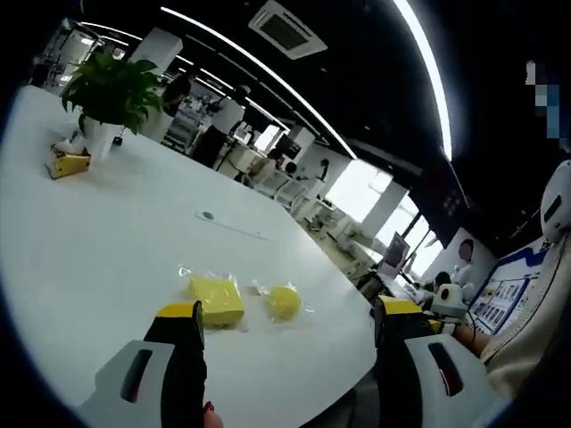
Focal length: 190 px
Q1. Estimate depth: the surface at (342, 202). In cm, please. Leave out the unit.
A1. 562.3

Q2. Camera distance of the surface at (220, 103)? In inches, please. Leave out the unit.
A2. 90.1

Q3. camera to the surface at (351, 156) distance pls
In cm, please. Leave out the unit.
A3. 582.5

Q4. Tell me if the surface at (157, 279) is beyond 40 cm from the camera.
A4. no

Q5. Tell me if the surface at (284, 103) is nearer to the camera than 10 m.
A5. yes

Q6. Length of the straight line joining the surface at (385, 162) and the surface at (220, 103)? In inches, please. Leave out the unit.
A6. 173.1

